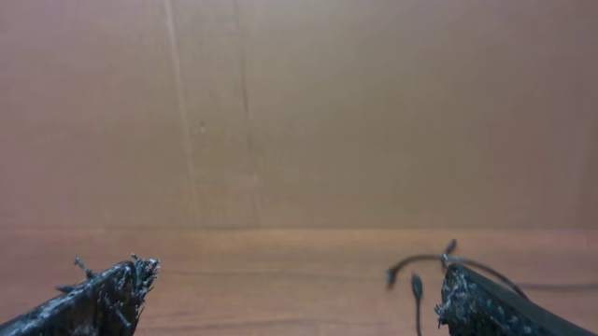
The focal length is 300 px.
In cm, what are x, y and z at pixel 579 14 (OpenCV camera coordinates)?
(45.5, -24.5, 48.7)

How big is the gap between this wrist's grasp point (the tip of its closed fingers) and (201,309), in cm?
40.8

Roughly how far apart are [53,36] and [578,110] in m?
1.023

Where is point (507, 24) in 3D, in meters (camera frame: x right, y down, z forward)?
(0.353, -0.237, 0.502)

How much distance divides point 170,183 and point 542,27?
29.74 inches

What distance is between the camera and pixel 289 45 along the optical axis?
1.848 ft

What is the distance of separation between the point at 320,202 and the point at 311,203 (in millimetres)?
20

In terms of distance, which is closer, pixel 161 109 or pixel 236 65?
pixel 236 65

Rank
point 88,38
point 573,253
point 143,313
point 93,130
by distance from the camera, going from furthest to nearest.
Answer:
point 93,130
point 88,38
point 573,253
point 143,313

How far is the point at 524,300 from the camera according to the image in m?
0.070

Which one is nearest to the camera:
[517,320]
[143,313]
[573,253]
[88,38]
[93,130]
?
[517,320]

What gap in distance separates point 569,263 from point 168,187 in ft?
2.452

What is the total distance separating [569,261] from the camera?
1.561ft

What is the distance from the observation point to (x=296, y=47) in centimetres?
56.2

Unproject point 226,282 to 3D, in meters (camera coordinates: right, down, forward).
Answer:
(-0.114, 0.189, 0.494)

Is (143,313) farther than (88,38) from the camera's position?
No

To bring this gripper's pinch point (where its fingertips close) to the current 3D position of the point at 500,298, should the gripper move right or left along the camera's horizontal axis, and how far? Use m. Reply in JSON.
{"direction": "right", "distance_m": 0.048}

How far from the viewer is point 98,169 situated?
0.693 meters

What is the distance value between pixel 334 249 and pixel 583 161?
0.469 metres

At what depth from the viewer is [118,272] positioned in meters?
0.080

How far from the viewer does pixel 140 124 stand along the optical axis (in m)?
0.650

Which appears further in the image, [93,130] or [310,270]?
[93,130]

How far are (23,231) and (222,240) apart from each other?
0.553m

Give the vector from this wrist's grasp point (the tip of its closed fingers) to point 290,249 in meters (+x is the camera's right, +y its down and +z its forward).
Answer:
(-0.012, 0.124, 0.484)

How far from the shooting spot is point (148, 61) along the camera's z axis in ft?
2.016

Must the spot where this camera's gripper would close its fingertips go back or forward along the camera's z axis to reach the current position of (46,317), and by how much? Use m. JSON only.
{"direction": "back", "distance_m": 0.036}

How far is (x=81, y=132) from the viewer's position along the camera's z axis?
2.222ft
